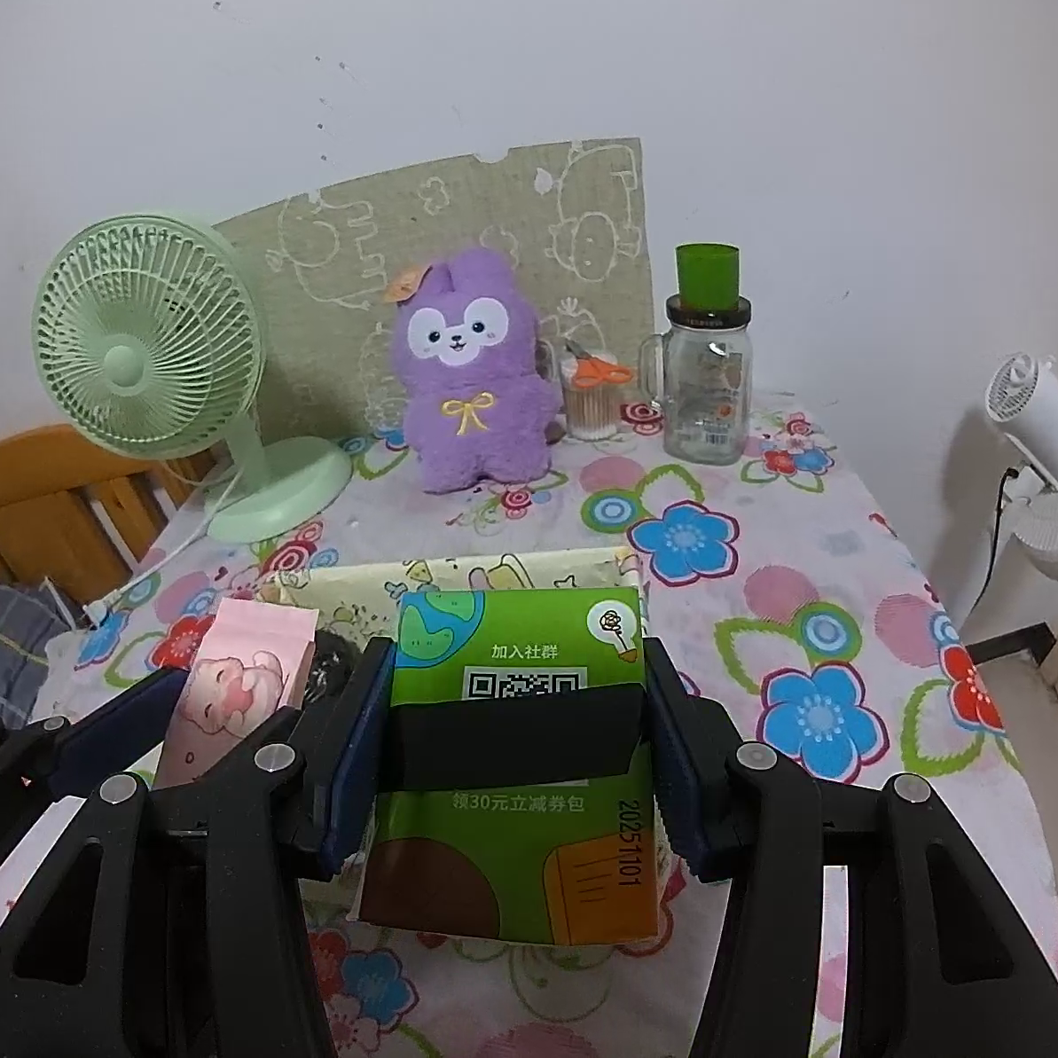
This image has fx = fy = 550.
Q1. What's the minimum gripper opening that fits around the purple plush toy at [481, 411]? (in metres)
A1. Around 0.122 metres, I'd say.

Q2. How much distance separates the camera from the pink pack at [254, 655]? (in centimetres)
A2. I'd say 13.9 centimetres.

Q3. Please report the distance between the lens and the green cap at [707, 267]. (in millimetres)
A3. I'd estimate 372 millimetres.

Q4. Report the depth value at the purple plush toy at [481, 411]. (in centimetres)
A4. 45.6 centimetres or so.

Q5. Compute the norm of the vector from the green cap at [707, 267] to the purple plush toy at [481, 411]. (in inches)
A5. Looks like 8.7 inches.

